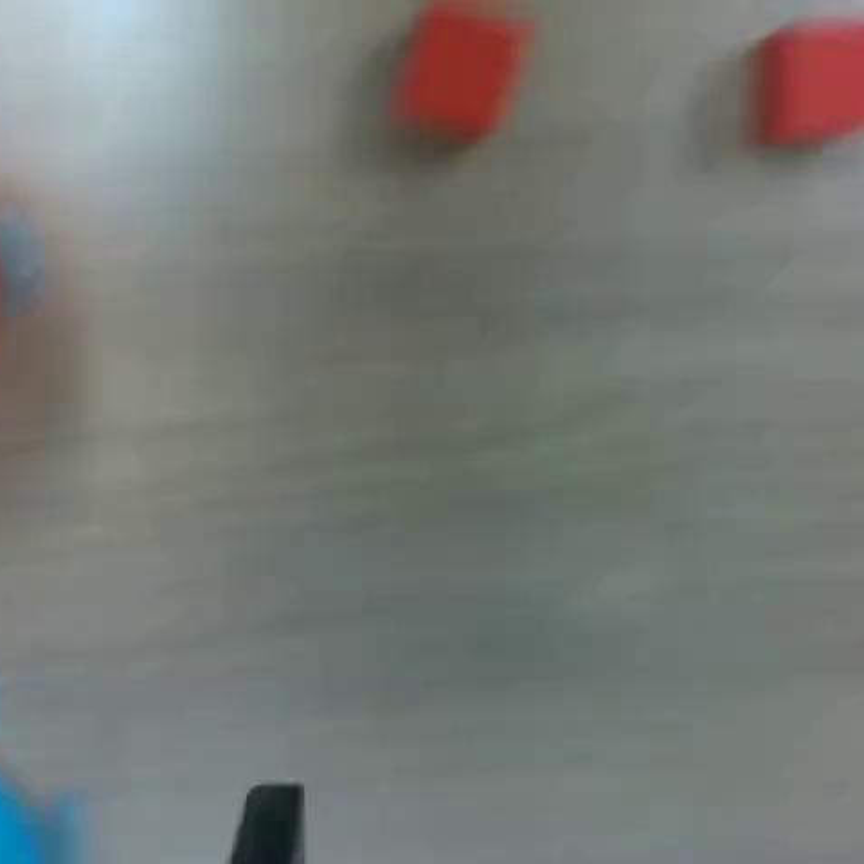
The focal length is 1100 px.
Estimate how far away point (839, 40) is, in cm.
26.9
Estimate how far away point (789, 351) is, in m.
0.31
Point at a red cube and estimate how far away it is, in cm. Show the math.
Position in the image: (468, 49)
Edges: (411, 53), (513, 87)
Size in pixels = sqrt((513 - 411)**2 + (87 - 53)**2) = 108 px
Actual size ~ 2.6 cm
Depth = focal length * actual size / size in pixels = 1100 * 2.6 / 108 = 26.5 cm
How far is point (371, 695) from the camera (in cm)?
32.9
